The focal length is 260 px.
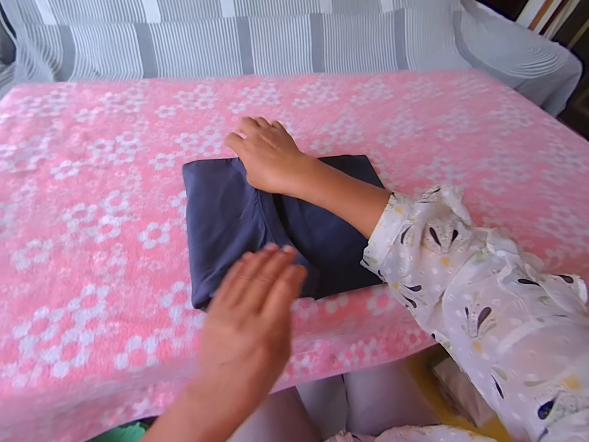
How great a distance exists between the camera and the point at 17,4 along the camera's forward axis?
1158mm

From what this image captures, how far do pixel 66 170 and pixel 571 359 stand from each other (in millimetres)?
642

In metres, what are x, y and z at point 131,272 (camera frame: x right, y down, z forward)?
(-0.206, 0.065, 0.328)

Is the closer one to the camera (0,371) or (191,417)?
(191,417)

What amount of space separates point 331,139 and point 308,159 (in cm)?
24.1

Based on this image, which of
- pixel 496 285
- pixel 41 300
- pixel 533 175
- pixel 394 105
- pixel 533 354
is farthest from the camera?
pixel 394 105

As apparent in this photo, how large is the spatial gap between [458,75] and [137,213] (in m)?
0.910

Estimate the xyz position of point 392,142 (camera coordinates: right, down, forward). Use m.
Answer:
(0.208, -0.167, 0.552)

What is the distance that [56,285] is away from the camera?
312mm

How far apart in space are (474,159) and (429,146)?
91 mm

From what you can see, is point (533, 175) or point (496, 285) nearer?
point (496, 285)

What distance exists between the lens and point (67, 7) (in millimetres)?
1163

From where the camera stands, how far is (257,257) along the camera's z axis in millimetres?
271

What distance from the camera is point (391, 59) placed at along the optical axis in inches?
54.02

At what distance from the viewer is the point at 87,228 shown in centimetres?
36.2

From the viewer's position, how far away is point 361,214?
0.310 m

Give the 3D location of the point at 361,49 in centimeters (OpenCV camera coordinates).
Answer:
(34.1, -87.6, 133.1)

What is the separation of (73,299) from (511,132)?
886 millimetres

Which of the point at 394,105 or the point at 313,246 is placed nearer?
the point at 313,246

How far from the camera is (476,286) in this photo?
25.7cm

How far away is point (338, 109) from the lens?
0.603 meters

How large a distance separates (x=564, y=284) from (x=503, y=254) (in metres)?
0.052

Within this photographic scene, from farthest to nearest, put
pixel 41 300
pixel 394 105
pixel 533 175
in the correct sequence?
pixel 394 105 → pixel 533 175 → pixel 41 300
